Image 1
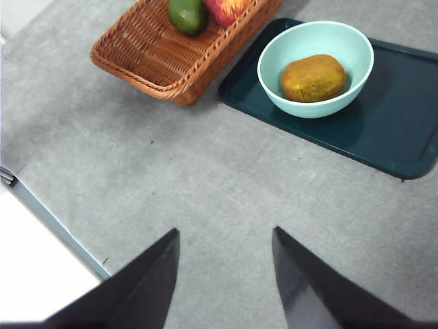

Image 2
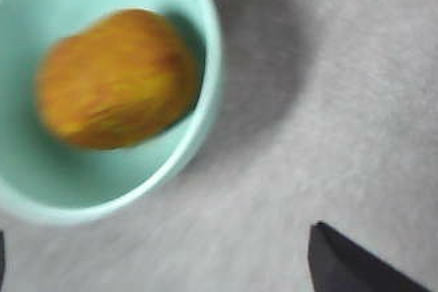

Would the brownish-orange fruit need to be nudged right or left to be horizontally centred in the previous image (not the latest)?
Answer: left
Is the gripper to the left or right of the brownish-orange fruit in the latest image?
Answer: right
